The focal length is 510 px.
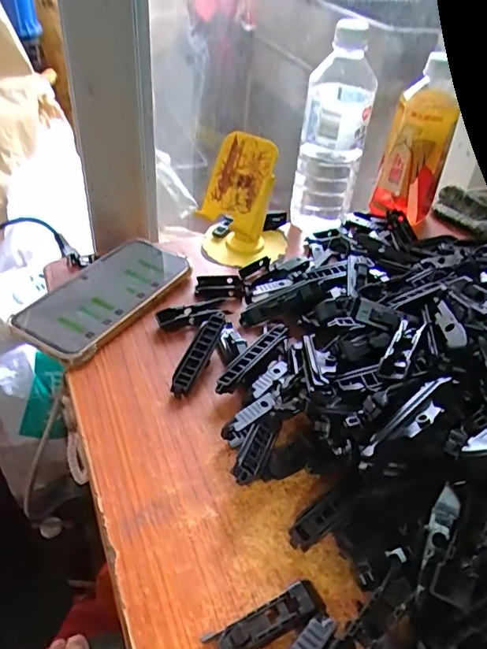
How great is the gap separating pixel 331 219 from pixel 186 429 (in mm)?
326

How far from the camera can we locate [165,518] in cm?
32.0

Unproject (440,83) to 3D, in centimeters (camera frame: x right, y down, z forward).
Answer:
(21.6, -26.5, 56.2)

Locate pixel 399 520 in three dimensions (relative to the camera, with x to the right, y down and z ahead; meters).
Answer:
(0.088, 0.111, 0.289)

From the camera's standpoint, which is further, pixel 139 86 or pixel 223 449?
pixel 139 86

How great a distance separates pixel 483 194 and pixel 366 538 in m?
0.533

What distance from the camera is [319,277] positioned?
487 millimetres

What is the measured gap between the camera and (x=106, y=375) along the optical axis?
412 millimetres

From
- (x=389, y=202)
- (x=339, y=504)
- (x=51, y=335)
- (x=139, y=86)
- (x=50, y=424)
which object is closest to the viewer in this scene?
(x=339, y=504)

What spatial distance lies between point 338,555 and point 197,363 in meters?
0.172

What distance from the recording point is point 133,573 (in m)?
0.291

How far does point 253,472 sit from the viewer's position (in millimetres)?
323

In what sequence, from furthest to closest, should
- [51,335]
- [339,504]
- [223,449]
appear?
1. [51,335]
2. [223,449]
3. [339,504]

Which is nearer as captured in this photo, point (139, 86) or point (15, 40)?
point (139, 86)

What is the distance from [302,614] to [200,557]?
0.067 m

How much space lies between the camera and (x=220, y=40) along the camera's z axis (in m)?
0.547

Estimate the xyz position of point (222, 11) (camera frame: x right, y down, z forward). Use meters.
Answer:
(-0.021, -0.314, 0.513)

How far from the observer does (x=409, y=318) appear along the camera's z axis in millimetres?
382

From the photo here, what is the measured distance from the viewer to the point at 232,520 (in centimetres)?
32.4

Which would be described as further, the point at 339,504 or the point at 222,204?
the point at 222,204

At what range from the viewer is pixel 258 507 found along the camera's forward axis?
33.1cm

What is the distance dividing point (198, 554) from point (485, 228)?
0.518m

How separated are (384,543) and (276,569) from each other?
0.066 m
